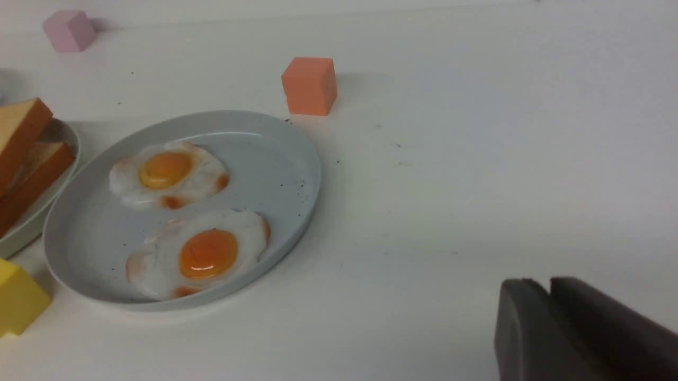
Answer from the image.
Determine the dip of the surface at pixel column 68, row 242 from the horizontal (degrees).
37
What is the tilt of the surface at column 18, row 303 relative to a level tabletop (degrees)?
90
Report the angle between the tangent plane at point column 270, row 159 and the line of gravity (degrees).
87
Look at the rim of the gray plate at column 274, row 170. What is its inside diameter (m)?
0.180
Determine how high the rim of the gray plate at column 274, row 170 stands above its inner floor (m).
0.016
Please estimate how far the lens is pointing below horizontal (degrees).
43
